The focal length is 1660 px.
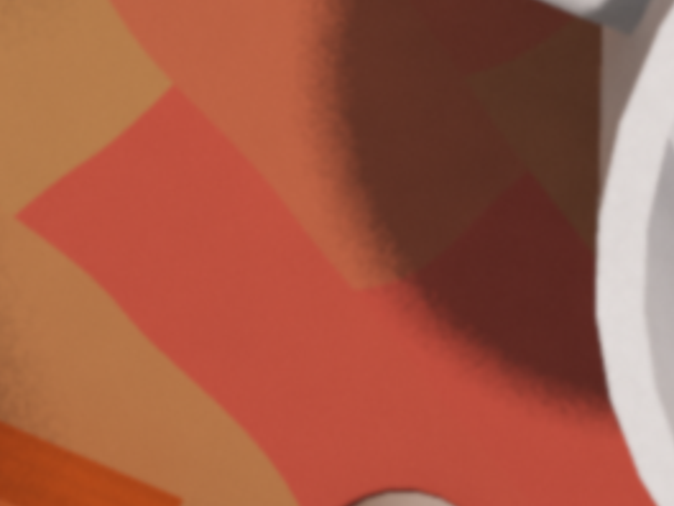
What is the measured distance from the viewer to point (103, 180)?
7.63 inches

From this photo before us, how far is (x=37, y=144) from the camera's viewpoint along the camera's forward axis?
0.193 metres

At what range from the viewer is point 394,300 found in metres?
0.194

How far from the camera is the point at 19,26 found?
0.188 meters
